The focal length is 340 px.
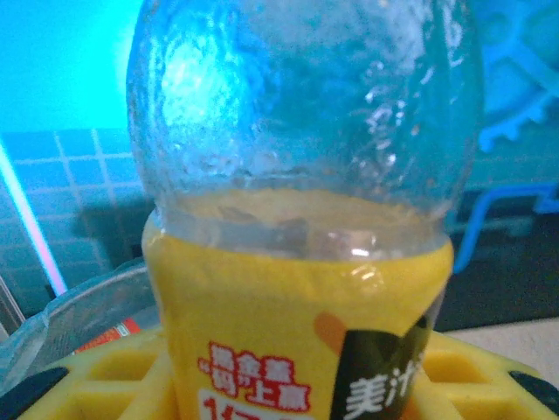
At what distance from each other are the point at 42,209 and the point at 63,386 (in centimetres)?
40.5

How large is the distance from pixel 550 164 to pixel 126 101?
545mm

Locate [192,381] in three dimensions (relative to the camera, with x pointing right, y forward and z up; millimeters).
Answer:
(-14, 54, -27)

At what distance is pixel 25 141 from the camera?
34.6 centimetres

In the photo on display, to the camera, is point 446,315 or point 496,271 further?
point 446,315

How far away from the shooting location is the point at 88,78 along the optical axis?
327 millimetres

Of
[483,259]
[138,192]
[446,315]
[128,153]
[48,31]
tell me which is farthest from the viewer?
[446,315]

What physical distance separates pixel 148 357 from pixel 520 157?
528 mm

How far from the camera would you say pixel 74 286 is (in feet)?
1.463

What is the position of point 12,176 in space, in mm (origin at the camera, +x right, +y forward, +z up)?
(-287, 361, 36)

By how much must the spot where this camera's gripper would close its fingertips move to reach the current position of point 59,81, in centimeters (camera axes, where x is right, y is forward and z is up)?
(-21.3, 23.1, 15.7)

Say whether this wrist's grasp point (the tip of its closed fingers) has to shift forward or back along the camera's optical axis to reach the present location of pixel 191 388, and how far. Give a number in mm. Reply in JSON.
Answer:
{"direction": "back", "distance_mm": 38}

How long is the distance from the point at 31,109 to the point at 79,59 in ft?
0.237

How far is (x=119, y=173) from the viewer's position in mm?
380

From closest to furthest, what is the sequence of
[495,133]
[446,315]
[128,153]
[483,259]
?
[128,153]
[495,133]
[483,259]
[446,315]

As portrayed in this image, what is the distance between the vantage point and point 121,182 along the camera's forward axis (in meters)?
0.386

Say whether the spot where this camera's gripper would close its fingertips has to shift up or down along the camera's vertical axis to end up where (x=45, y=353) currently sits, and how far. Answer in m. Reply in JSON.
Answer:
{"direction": "down", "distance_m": 0.085}

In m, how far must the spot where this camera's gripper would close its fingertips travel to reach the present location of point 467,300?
0.598

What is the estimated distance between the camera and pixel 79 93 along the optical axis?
1.090ft

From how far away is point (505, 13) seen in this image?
0.356 meters

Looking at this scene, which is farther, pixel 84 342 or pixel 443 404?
pixel 84 342

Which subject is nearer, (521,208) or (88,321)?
(88,321)

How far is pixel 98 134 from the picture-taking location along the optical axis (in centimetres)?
35.5

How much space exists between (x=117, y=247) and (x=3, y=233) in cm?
12.5

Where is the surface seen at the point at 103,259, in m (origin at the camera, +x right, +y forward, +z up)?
(-0.225, 0.433, -0.064)

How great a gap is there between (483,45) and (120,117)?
39.9cm

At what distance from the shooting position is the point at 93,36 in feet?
1.018
